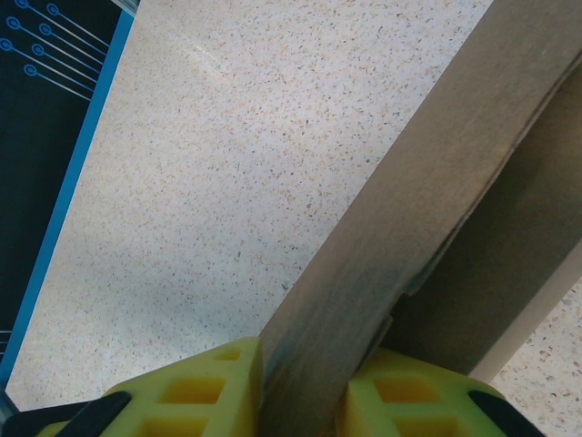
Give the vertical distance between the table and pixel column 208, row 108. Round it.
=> ~0in
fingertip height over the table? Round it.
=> ~7in
